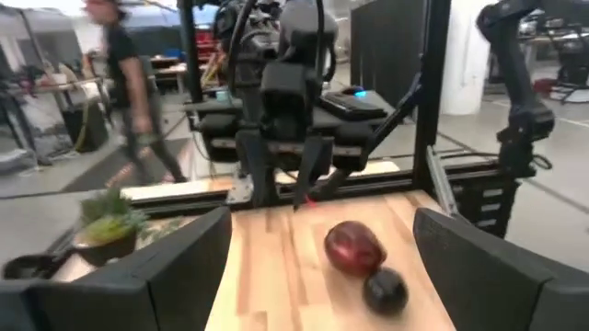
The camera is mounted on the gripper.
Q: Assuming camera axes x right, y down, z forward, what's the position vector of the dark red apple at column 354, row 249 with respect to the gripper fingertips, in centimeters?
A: (7.1, 9.6, 31.0)
